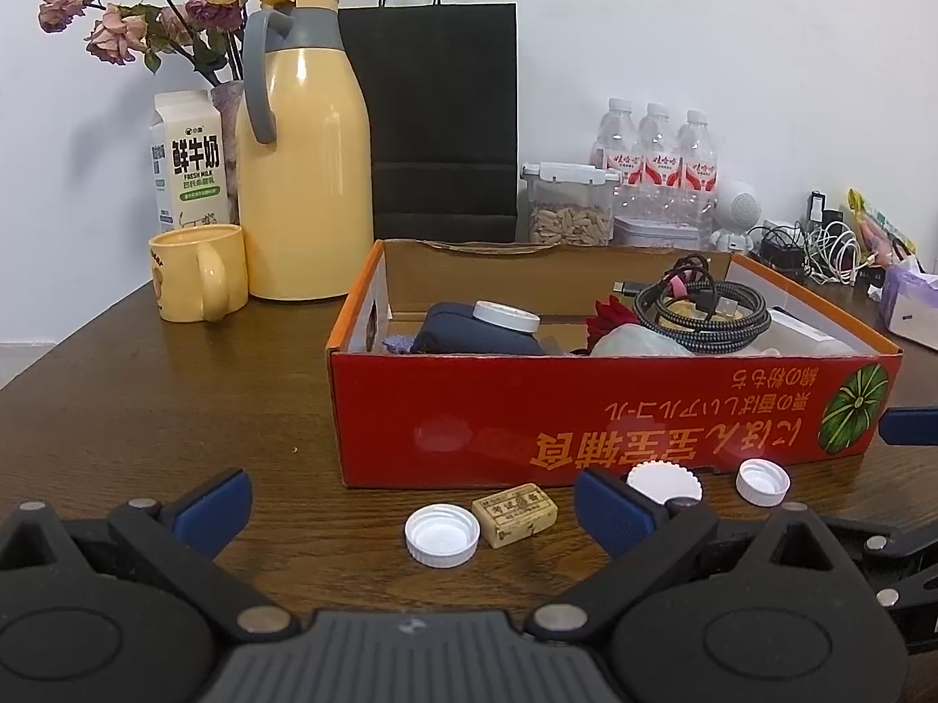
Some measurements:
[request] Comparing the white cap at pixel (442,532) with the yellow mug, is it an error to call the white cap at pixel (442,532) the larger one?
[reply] Yes
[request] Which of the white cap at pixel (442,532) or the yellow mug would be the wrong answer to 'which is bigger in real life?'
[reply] The white cap
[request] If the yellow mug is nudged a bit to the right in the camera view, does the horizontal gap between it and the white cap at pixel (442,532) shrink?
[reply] Yes
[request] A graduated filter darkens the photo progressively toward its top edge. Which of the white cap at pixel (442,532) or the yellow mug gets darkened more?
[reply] The yellow mug
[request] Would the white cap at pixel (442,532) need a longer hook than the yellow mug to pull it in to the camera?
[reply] No
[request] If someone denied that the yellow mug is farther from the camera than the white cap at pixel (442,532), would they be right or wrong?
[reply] Wrong
